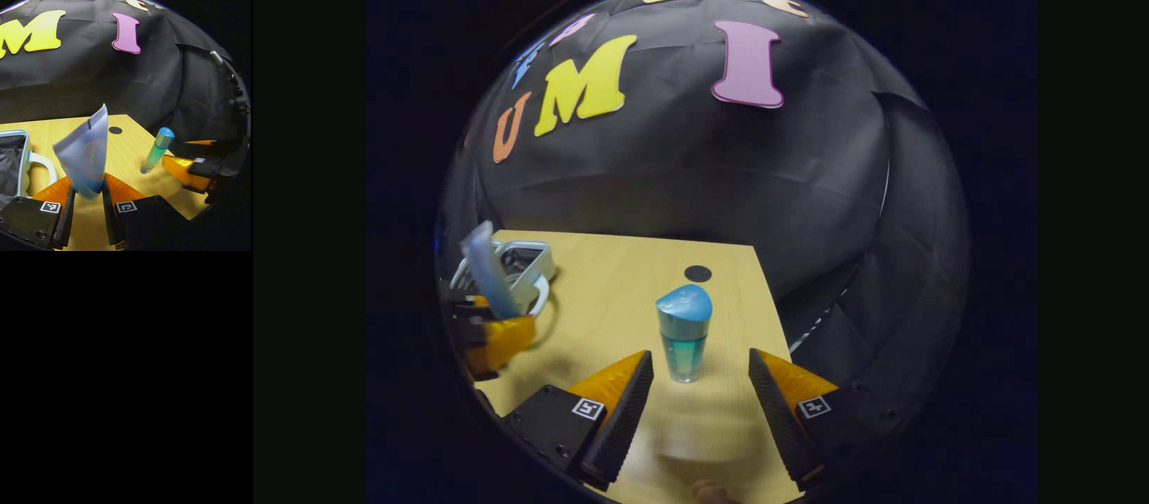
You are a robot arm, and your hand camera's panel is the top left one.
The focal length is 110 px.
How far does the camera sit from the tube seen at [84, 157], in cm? It's about 6.4 centimetres away.
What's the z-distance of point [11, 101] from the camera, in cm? The depth is 25.2 centimetres.
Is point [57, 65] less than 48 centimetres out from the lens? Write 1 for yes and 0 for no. 1
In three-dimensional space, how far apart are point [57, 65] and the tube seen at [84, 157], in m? The distance is about 0.418 metres.
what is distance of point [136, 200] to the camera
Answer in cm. Approximately 7.2 centimetres.
